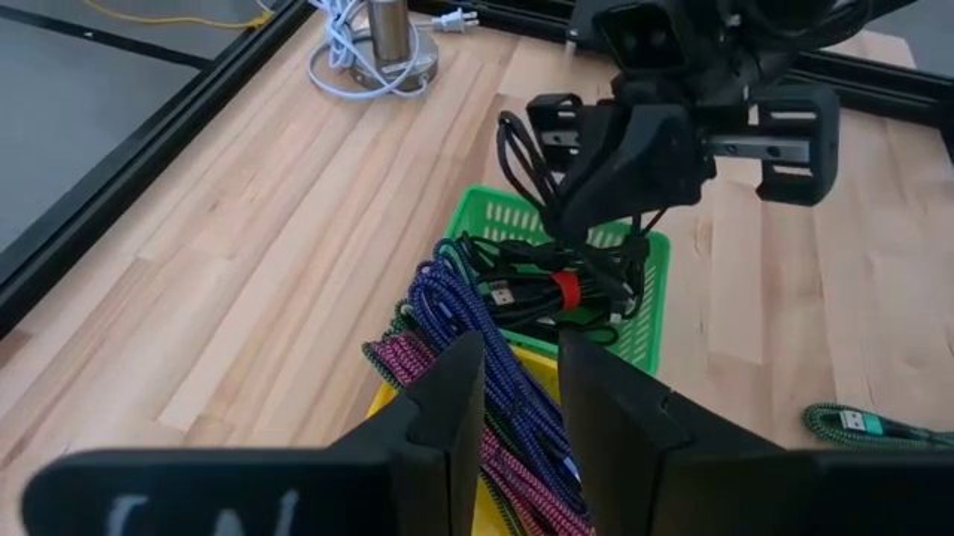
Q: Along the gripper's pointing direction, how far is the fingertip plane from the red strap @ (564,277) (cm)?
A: 21.5 cm
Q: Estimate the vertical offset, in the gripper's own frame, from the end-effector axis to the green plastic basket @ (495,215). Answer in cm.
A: 3.0 cm down
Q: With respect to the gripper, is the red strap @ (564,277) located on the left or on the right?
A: right
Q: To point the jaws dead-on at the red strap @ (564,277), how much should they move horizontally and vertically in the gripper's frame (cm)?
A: 4.6 cm right, 6.2 cm down
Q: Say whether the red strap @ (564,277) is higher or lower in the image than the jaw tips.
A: higher
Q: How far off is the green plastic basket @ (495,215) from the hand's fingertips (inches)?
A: 10.5 in
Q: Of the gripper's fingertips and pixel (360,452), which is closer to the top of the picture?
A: the gripper's fingertips
